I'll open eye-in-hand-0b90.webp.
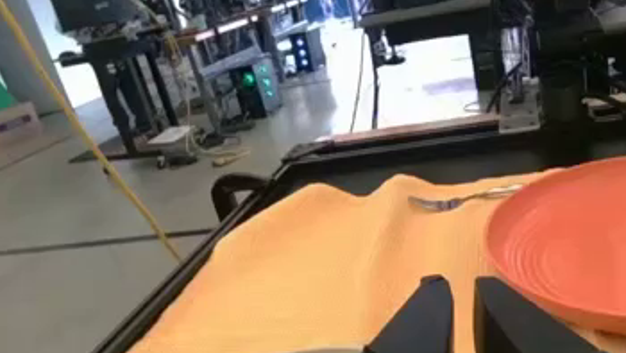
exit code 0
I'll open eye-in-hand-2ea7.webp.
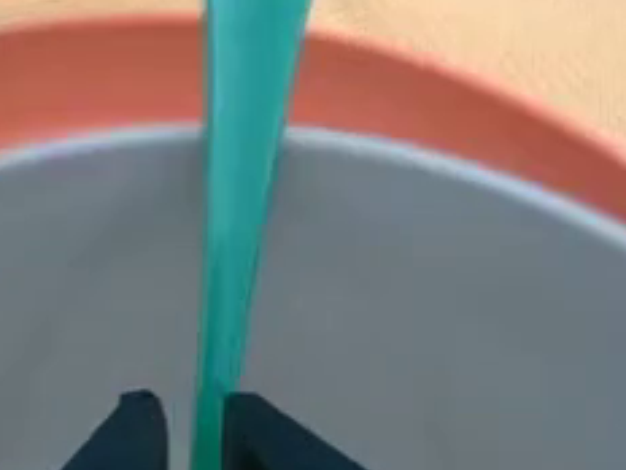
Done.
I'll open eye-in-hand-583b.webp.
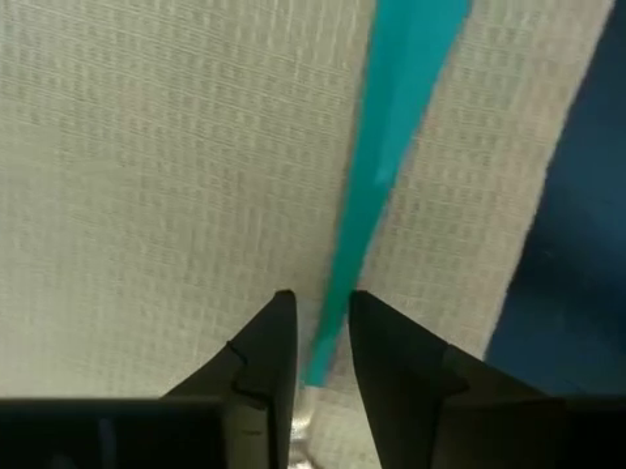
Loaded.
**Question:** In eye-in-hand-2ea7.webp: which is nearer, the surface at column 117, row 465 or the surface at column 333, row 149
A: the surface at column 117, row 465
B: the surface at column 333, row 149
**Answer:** A

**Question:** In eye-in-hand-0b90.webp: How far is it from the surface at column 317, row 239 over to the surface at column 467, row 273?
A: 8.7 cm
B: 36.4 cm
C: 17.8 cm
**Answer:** C

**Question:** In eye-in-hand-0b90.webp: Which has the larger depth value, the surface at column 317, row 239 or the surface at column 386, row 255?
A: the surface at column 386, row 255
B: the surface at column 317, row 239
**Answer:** B

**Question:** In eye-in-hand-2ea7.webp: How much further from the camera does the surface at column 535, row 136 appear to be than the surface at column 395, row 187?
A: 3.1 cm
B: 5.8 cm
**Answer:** B

